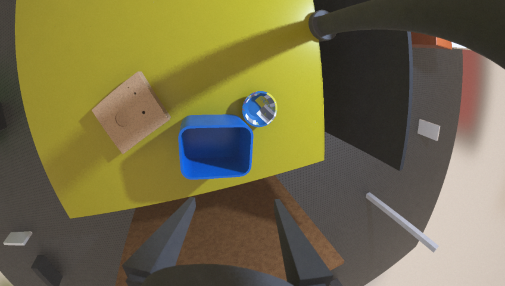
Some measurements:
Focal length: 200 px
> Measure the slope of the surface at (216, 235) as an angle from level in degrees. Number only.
90
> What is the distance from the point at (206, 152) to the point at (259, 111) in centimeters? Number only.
17.4
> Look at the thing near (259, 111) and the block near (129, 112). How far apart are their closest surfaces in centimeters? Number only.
17.2
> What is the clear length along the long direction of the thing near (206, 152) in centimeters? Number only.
14.3
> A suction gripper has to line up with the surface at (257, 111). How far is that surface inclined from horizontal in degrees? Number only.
0
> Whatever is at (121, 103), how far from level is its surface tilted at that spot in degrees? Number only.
0
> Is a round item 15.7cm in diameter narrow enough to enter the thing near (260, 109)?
No
